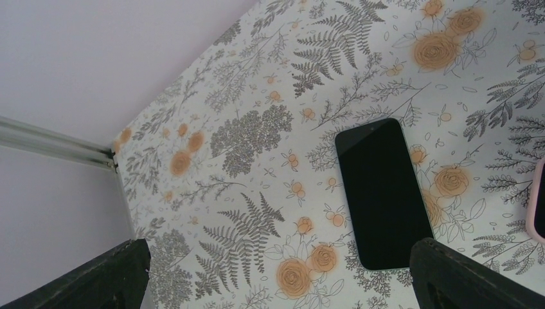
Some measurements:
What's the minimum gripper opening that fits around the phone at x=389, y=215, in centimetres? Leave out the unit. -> 6.9
